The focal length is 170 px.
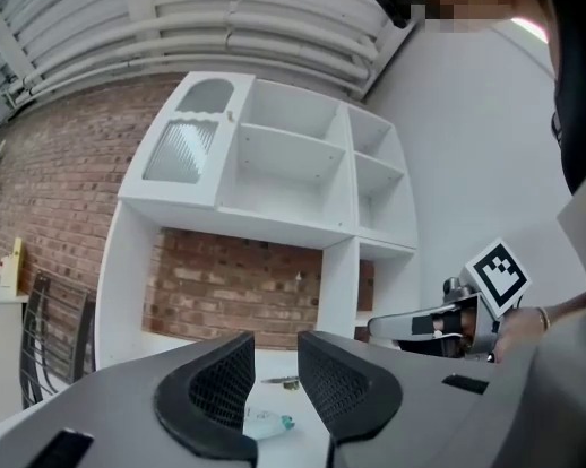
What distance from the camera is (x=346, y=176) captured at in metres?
0.587

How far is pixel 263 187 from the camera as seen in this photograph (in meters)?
0.740

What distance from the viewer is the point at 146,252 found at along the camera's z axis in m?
0.500

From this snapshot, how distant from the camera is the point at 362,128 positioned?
2.646 ft

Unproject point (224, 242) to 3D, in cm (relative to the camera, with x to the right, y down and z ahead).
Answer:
(-29.4, 3.4, 70.1)

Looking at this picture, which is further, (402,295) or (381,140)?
(381,140)

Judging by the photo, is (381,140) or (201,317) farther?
(381,140)

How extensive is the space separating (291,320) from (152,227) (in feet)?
2.255

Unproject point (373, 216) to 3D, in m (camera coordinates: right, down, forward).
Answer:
(0.410, -0.092, 0.843)

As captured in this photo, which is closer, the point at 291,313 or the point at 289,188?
the point at 291,313

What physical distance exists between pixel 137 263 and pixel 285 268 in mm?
585

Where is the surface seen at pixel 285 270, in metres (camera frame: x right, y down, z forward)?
(-0.031, 0.163, 0.745)

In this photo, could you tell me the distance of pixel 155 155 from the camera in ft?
1.331

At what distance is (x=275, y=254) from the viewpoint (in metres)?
0.751

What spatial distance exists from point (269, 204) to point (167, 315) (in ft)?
2.121

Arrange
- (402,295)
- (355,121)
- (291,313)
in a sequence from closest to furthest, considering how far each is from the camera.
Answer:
(402,295) → (291,313) → (355,121)

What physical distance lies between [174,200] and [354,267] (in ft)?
1.731

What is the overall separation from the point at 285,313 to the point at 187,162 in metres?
0.677

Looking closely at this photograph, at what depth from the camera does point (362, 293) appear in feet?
2.538

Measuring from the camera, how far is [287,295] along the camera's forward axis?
71.9cm

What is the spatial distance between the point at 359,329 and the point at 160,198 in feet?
3.169

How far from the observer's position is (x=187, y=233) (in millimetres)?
664

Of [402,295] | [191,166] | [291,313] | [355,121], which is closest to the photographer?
[191,166]
